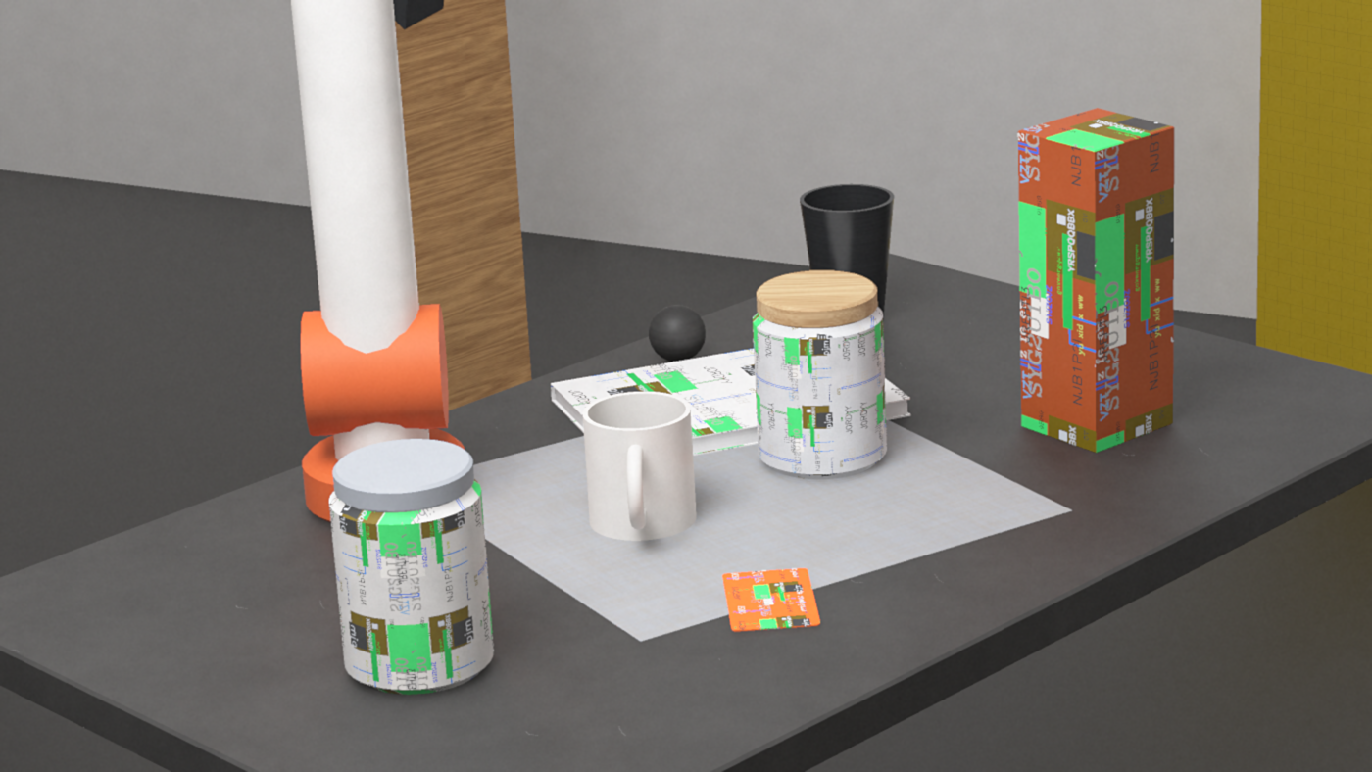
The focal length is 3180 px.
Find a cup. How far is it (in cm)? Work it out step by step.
Position in the image: (850, 231)
Edge pixels: (806, 245), (888, 252)
Span in pixels = sqrt((888 - 806)^2 + (252 - 245)^2) = 82 px
True span ≈ 6.2 cm
Depth = focal length * true span / span in pixels = 3180 * 6.2 / 82 = 240.4 cm
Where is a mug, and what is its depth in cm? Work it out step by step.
Position in the image: (639, 465)
Edge pixels: (586, 469), (693, 463)
Span in pixels = sqrt((693 - 586)^2 + (469 - 463)^2) = 107 px
True span ≈ 6.9 cm
Depth = focal length * true span / span in pixels = 3180 * 6.9 / 107 = 205.1 cm
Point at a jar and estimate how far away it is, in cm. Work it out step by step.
Position in the image: (819, 374)
Edge pixels: (816, 270), (822, 478)
Span in pixels = sqrt((822 - 816)^2 + (478 - 270)^2) = 208 px
True span ≈ 14.2 cm
Depth = focal length * true span / span in pixels = 3180 * 14.2 / 208 = 217.1 cm
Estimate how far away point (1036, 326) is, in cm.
218.2
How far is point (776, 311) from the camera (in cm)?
211.5
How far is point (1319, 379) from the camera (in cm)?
228.0
